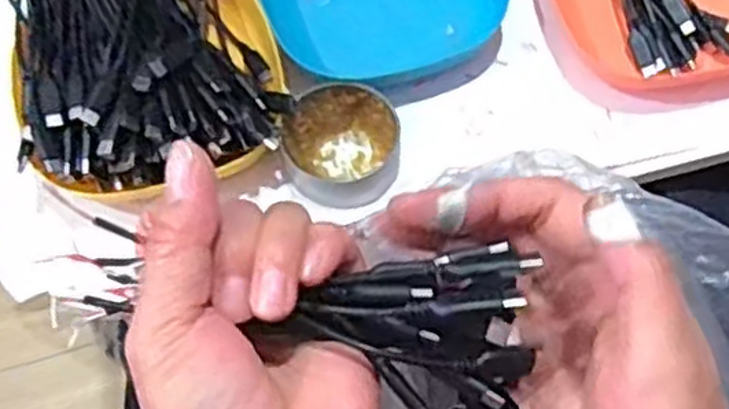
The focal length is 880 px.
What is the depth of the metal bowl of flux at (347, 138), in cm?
48.2
